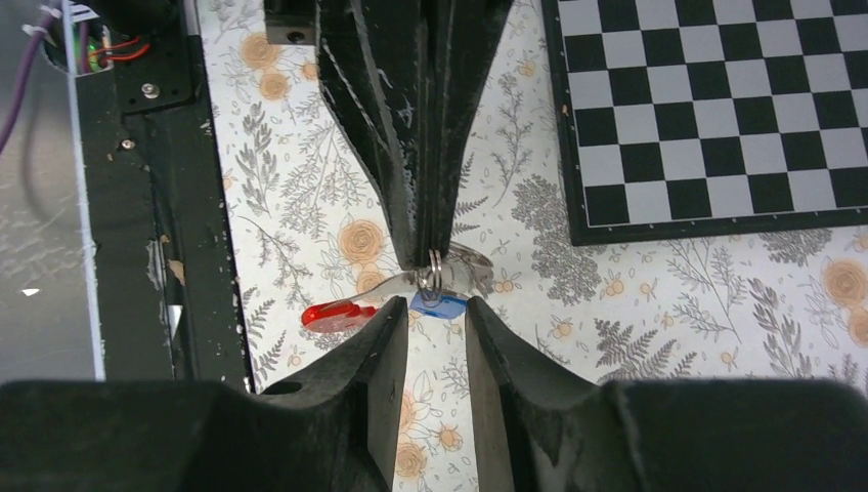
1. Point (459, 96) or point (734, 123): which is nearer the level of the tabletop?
point (734, 123)
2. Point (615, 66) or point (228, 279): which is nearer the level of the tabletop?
point (228, 279)
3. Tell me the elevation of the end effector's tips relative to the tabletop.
0.236 m
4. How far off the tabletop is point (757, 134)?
0.021 m
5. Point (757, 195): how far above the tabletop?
0.021 m
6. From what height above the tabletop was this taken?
0.386 m
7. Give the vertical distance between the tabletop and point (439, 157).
0.262 m
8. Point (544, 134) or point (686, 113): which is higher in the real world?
point (686, 113)
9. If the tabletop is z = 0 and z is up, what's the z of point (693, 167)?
0.021 m
